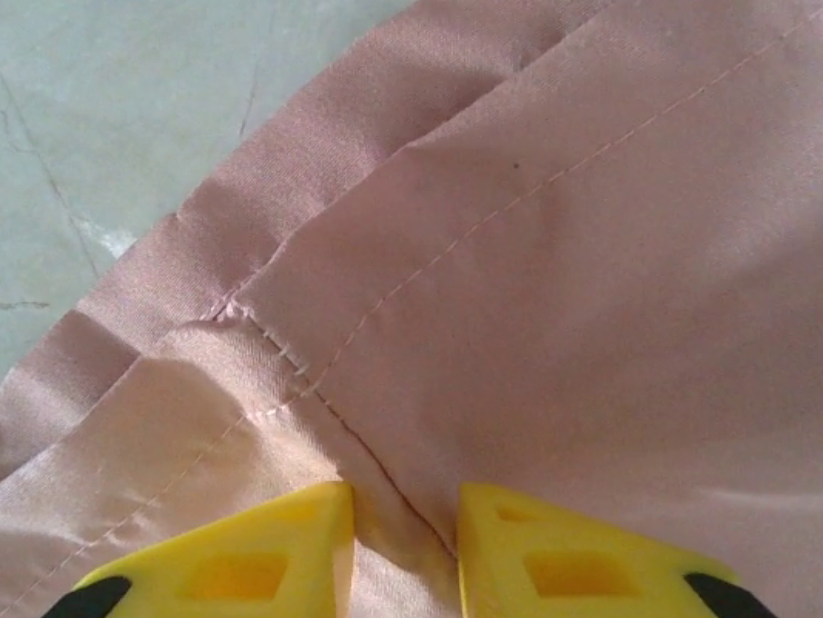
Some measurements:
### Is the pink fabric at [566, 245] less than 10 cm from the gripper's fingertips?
Yes.

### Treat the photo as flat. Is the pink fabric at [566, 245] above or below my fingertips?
Above.

